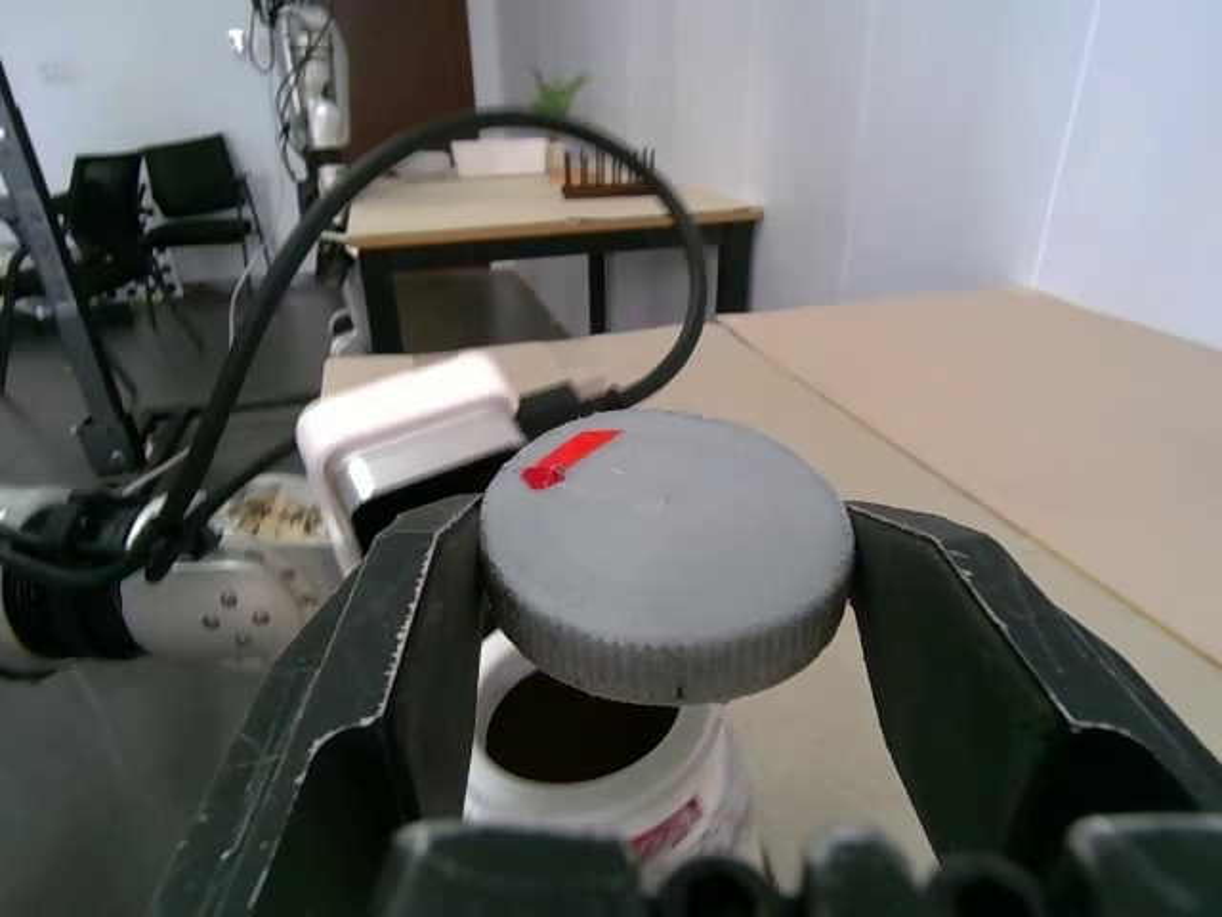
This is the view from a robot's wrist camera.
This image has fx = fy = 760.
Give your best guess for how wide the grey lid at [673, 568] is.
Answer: The grey lid at [673, 568]: about 44 millimeters.
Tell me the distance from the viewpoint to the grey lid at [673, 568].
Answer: That's 89 millimeters.
